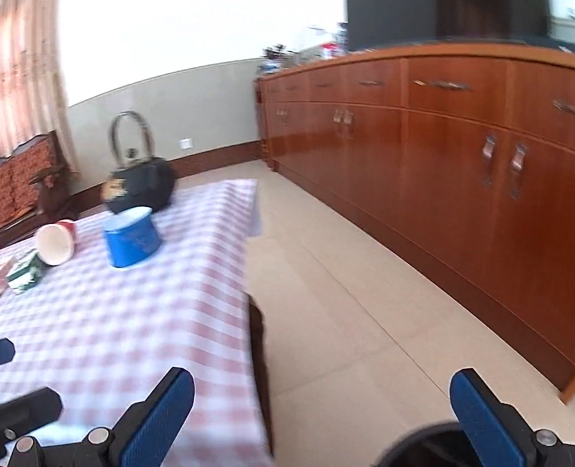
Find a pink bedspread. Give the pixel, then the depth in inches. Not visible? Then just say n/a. n/a
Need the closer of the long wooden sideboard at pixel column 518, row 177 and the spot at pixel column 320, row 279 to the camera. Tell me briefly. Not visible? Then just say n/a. The long wooden sideboard at pixel column 518, row 177, by the look of it.
